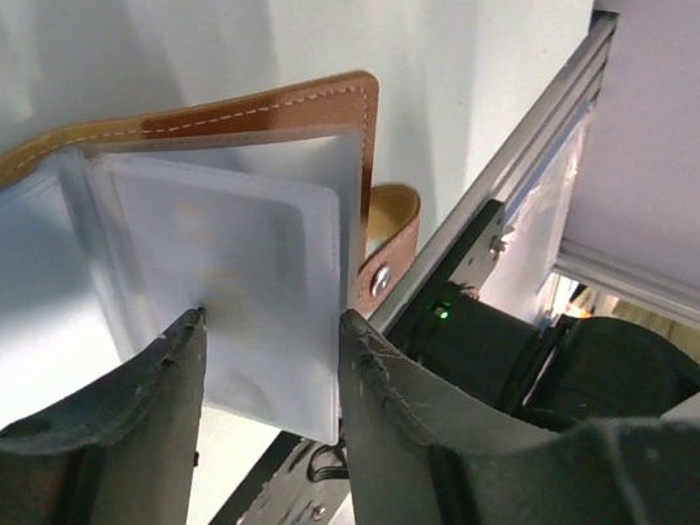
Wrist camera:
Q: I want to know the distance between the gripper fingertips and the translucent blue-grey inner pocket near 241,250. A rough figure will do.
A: 3 cm
